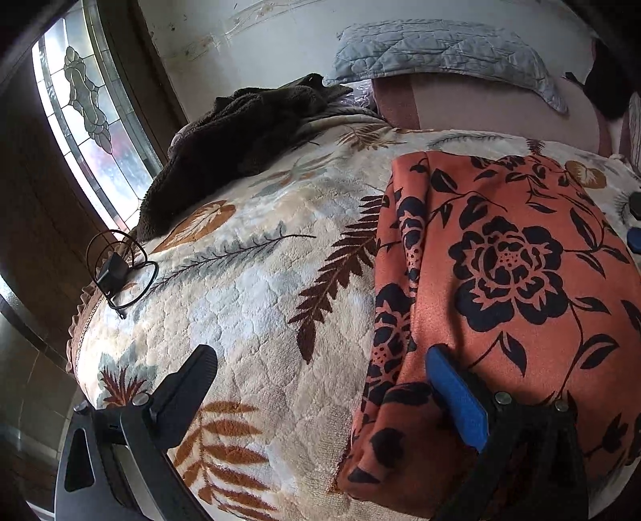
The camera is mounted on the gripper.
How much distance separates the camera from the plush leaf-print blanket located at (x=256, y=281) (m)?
0.222 m
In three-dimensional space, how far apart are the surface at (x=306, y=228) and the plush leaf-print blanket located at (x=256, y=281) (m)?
0.077 m
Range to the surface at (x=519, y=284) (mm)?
94 mm
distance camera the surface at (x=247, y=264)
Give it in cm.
24.7 cm
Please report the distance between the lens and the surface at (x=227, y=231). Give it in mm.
312 mm
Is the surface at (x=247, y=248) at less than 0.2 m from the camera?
no
